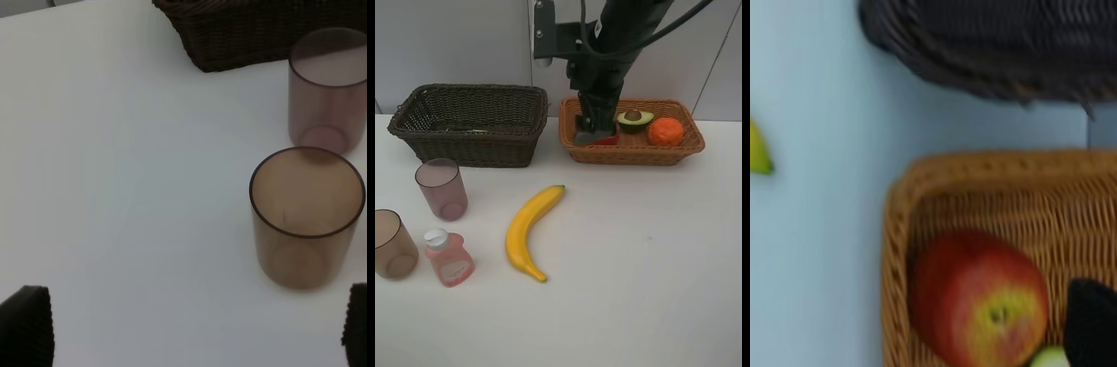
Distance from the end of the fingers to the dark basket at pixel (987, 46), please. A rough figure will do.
Roughly 25cm.
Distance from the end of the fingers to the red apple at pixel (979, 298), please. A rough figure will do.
Roughly 15cm.
